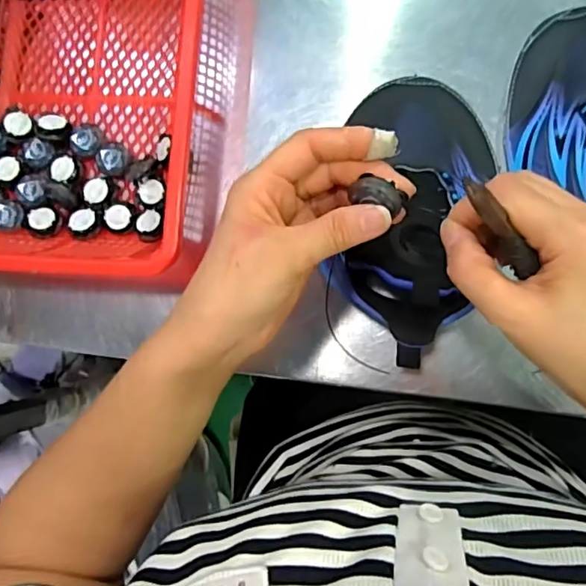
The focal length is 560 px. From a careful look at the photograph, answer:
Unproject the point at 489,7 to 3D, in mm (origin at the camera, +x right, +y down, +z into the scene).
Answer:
(161, -234, 431)

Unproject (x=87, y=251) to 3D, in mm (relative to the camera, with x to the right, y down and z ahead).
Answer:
(-163, -35, 463)

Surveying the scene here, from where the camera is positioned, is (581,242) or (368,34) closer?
(581,242)

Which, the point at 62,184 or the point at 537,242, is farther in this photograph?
the point at 62,184

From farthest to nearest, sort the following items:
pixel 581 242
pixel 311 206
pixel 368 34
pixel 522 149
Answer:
pixel 368 34 → pixel 522 149 → pixel 311 206 → pixel 581 242

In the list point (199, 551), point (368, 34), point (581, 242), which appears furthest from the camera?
point (368, 34)

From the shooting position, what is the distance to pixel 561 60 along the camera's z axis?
1.344 ft

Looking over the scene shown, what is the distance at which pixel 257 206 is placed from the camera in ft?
0.93

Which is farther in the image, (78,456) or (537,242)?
(78,456)

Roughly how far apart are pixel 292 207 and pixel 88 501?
0.643ft

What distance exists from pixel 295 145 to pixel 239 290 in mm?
79

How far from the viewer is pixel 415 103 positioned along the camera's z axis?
0.43 meters

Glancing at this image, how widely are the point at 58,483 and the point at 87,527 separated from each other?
0.03 meters

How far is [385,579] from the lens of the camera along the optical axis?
0.23 meters

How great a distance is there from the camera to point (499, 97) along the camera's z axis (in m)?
0.42

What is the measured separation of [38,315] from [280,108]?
10.43 inches

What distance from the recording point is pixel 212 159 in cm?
49.3

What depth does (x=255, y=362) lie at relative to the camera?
455 mm

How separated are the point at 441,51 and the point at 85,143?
303 mm

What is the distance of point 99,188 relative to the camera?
0.46 m

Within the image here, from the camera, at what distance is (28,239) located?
0.47m

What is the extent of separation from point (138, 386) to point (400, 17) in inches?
14.06

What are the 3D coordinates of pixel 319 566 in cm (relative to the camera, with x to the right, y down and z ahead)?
(1.2, 11.6, 24.4)
